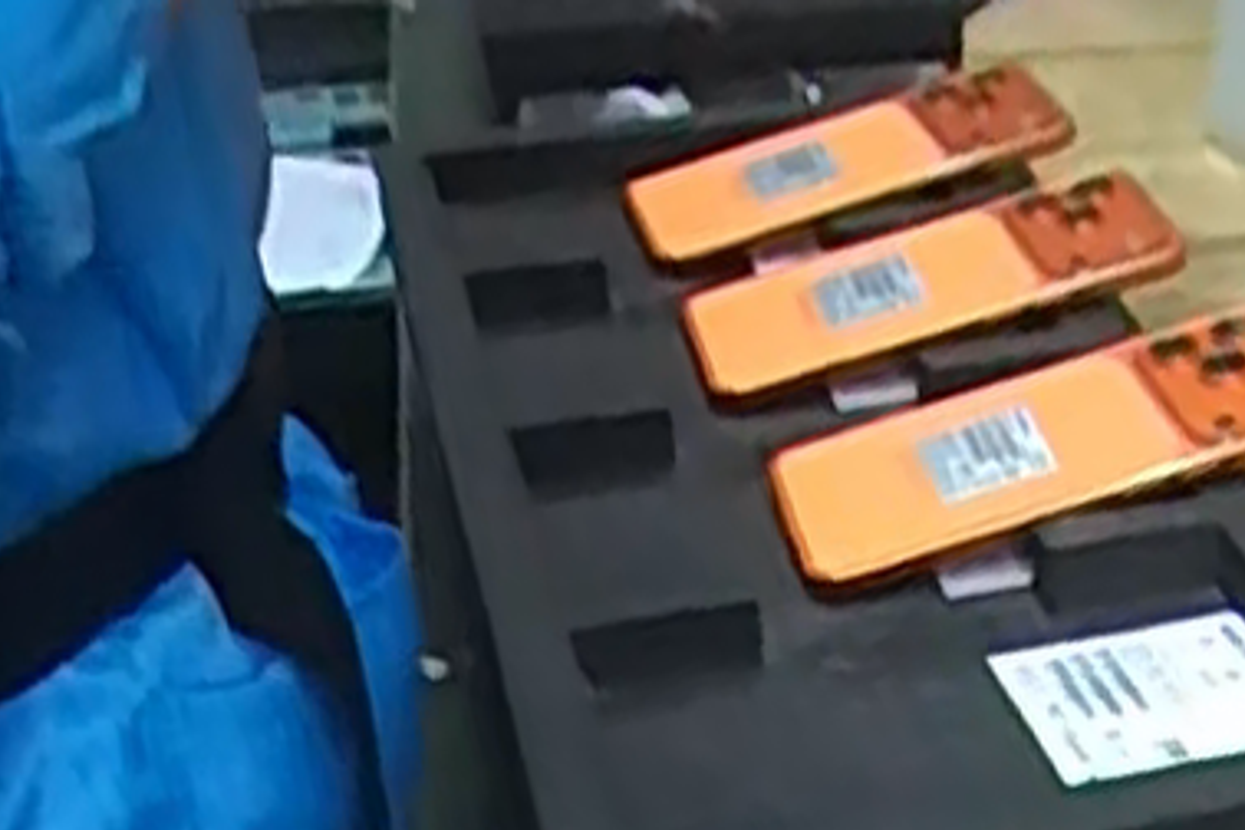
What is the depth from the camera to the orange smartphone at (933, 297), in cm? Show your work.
Edges: (693, 352), (1165, 213)
Actual size parallel to the image plane: about 16.5 cm
Apparent size = sqrt((1165 - 693)^2 + (352 - 213)^2) = 492 px
Focal length: about 2240 px
Distance = focal length * actual size / apparent size = 2240 * 16.5 / 492 = 75.1 cm
